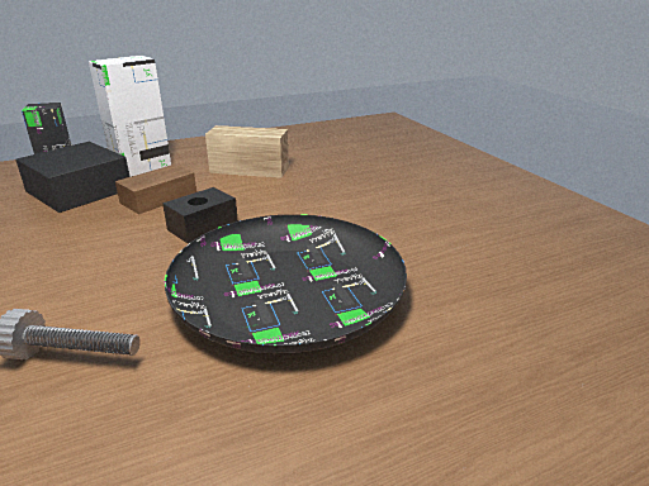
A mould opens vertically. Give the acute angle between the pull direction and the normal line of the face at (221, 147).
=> 90 degrees
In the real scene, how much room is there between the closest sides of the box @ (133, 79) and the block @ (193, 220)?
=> 7.3 inches
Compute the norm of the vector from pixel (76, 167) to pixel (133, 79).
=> 5.8 inches
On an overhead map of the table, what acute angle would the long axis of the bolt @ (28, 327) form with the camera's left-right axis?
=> 8 degrees
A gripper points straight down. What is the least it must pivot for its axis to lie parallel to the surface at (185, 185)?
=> 0 degrees
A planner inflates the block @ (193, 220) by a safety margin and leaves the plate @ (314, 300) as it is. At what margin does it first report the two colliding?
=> 1.4 inches
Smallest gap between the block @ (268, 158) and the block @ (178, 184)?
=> 2.3 inches
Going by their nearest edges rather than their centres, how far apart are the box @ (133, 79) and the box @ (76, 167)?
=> 0.5 inches
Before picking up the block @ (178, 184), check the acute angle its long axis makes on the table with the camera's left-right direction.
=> 47 degrees
